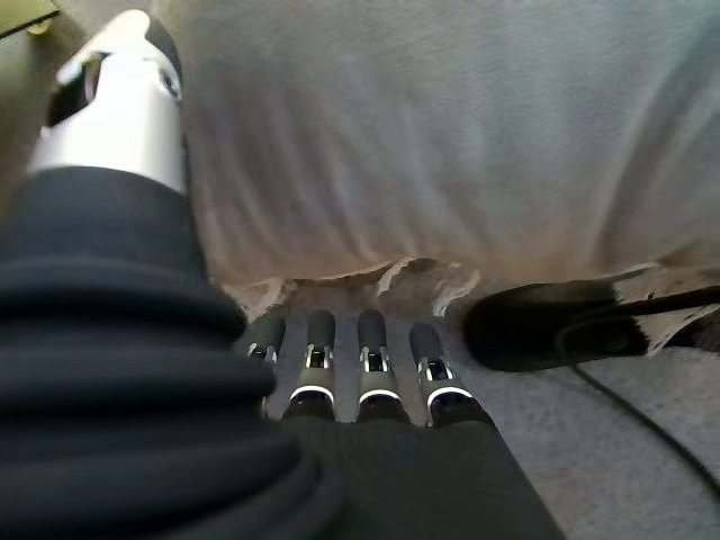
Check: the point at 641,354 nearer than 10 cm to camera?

No

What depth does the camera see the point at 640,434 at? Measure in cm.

19.0 cm

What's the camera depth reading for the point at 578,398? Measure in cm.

19.6 cm

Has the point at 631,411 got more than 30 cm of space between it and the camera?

No

